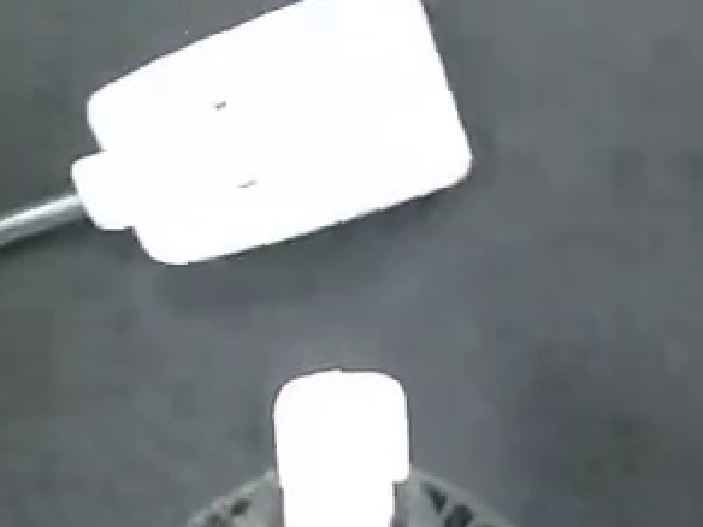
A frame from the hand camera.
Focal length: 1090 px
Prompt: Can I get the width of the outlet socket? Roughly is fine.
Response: 33 millimeters

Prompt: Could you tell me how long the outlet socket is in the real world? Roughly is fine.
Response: 61 millimeters

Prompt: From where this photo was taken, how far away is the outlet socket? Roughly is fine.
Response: 166 millimeters

